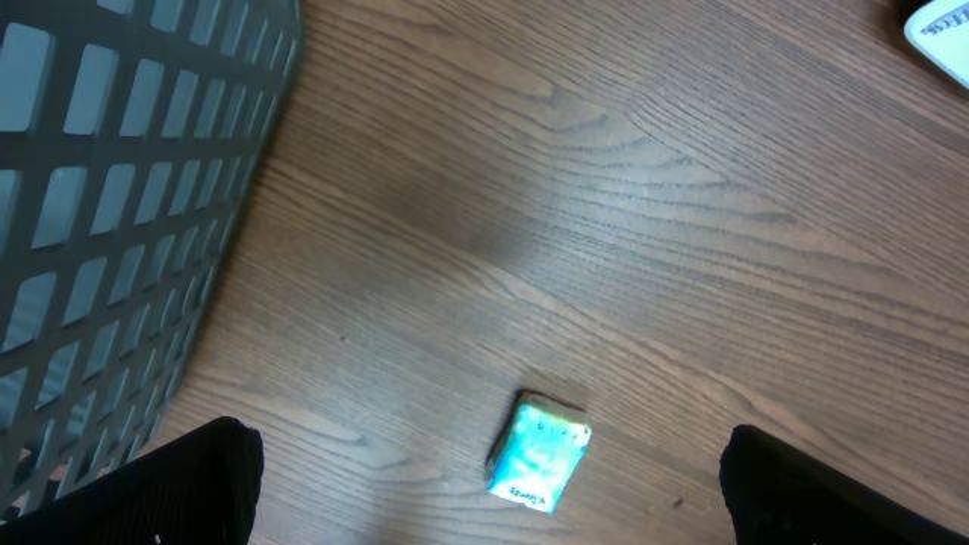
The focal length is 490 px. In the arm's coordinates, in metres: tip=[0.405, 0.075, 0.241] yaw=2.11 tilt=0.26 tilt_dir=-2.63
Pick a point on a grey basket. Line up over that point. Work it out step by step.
Grey basket: at (146, 80)
Where the gripper would land: (484, 252)
Gap right in the picture ~ -0.110 m
Gap up in the picture ~ 0.081 m
Picture right, in the arm's axes = (cos(yaw), sin(yaw)) = (cos(2.11), sin(2.11)) = (-0.513, 0.858)
Picture up, in the arm's axes = (-sin(yaw), cos(yaw)) = (-0.858, -0.513)
Move = gap right * picture right + gap up * picture up = -0.110 * (-0.513, 0.858) + 0.081 * (-0.858, -0.513) = (-0.013, -0.136) m
New position = tip + move = (0.405, 0.075) + (-0.013, -0.136) = (0.392, -0.061) m
Length of the move = sqrt((-0.013)**2 + (-0.136)**2) = 0.137 m
Already lined up (within 0.02 m)? 0.137 >= 0.02, so no
